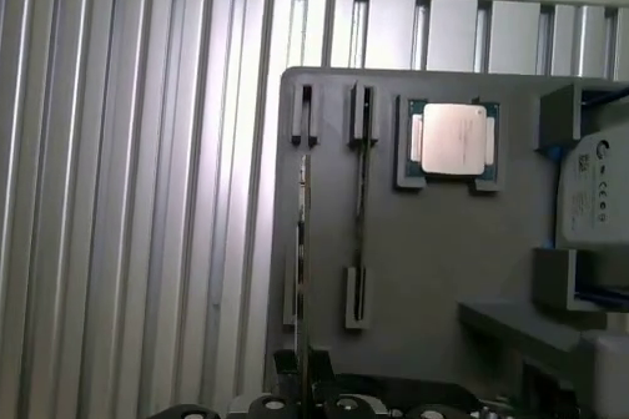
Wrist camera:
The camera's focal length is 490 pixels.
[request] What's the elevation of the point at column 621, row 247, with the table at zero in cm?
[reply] 7.0 centimetres.
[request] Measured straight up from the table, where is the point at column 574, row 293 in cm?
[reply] 4.5 centimetres.
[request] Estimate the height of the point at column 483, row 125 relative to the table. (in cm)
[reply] 2.2 centimetres.
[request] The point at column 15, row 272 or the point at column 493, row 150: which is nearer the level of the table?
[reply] The point at column 15, row 272.
